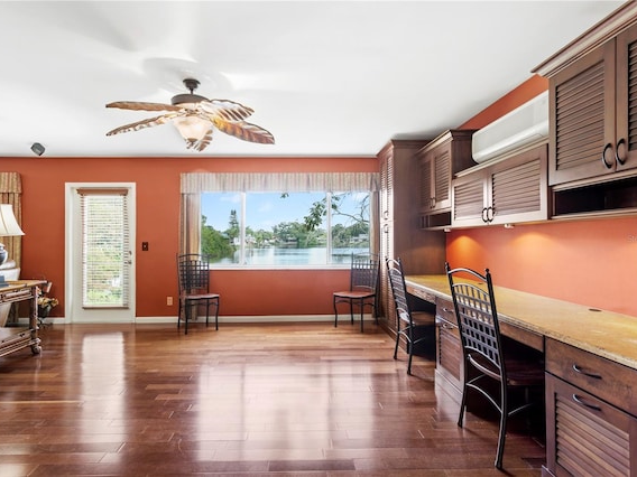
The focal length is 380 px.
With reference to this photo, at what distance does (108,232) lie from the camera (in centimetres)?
546

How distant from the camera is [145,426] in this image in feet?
8.01

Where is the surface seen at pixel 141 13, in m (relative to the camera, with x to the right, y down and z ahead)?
(-0.97, -1.23, 2.05)

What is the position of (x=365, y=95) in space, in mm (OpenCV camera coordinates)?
(399, -1232, 3281)

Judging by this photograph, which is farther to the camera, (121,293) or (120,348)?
(121,293)

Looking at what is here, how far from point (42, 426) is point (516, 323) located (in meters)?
3.00

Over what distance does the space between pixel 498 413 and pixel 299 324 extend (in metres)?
3.10

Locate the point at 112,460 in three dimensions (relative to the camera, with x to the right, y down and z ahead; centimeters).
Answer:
(-114, 123, 207)

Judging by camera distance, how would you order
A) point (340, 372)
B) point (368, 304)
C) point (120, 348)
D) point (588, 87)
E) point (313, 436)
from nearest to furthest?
point (588, 87) < point (313, 436) < point (340, 372) < point (120, 348) < point (368, 304)

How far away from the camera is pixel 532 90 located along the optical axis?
2.92 m

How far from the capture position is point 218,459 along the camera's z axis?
82.6 inches

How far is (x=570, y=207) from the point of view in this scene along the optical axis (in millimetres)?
2359

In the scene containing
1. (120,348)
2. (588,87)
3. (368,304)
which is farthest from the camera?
(368,304)

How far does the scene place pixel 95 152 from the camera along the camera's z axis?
17.0ft

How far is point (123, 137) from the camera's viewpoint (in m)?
4.50

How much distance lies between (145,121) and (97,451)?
228 centimetres

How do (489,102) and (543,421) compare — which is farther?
(489,102)

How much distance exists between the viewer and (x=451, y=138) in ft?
12.0

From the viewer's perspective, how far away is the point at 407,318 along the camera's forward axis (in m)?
3.44

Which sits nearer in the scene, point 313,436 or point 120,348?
point 313,436

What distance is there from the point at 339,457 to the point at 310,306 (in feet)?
11.4

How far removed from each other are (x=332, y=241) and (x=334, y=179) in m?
0.92

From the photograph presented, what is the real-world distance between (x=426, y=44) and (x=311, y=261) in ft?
12.2
